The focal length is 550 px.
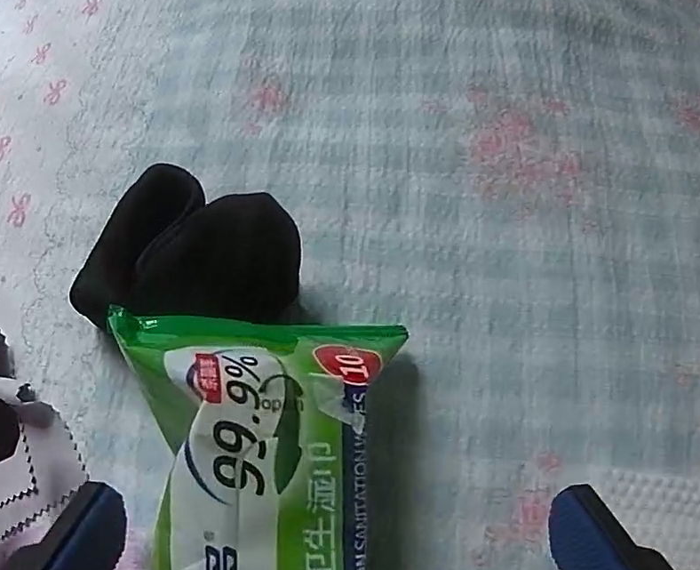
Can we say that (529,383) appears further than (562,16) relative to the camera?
No

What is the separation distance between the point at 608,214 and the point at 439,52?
0.296 ft

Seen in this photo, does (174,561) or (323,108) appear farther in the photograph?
(323,108)

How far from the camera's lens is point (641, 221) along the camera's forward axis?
16.5 cm

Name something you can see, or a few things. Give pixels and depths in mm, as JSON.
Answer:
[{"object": "green wipes pack", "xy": [271, 507], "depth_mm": 107}]

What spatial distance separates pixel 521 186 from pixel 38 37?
25.7cm

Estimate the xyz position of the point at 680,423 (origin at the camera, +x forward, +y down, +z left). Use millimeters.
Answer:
(140, 40, -101)

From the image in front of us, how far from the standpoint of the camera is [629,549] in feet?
0.26

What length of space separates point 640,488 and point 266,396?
0.11m

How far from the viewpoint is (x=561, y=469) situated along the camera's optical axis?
0.14 m

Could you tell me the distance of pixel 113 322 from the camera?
4.94 inches

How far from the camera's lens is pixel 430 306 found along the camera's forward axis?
0.539ft

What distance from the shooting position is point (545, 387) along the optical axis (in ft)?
0.50

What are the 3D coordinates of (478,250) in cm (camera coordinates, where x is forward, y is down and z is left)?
(16.9, -1.1, -4.1)

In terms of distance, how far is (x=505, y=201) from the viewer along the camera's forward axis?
174 mm

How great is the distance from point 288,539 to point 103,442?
0.09 m

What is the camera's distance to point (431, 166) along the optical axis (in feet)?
0.59

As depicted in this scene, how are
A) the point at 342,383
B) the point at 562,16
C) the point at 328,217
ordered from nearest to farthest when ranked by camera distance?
the point at 342,383 → the point at 328,217 → the point at 562,16
